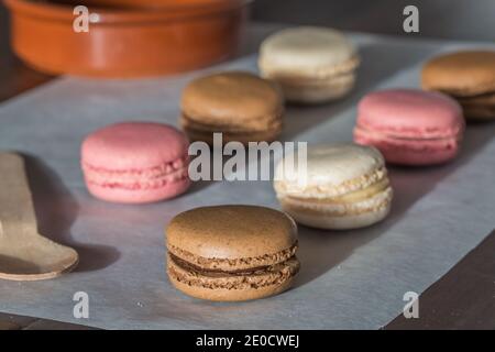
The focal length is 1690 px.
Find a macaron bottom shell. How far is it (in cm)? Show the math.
Location: (342, 208)
Edge pixels: (284, 210), (391, 201)
Span in pixels = √((391 - 284)² + (210 - 201)²) = 107 px
True span ≈ 4.1 cm
Distance from the camera = focal length × true span / span in pixels = 1690 × 4.1 / 107 = 64.8 cm
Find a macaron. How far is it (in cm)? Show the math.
Location: (232, 252)
Edge pixels: (167, 254), (295, 252)
Span in pixels = √((295 - 167)² + (254 - 252)²) = 128 px
True span ≈ 4.5 cm
Distance from the camera = focal length × true span / span in pixels = 1690 × 4.5 / 128 = 59.4 cm
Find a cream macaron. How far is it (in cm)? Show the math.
Location: (336, 187)
Edge pixels: (275, 187), (391, 187)
Span in pixels = 391 - 275 = 116 px
True span ≈ 4.5 cm
Distance from the camera = focal length × true span / span in pixels = 1690 × 4.5 / 116 = 65.6 cm
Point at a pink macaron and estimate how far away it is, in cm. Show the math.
Location: (135, 162)
Edge pixels: (81, 163), (188, 162)
Span in pixels = √((188 - 81)² + (163 - 162)²) = 107 px
True span ≈ 4.3 cm
Distance from the camera = focal length × true span / span in pixels = 1690 × 4.3 / 107 = 67.9 cm
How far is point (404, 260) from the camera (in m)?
0.621
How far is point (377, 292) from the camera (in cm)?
59.6
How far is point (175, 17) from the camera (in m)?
0.787
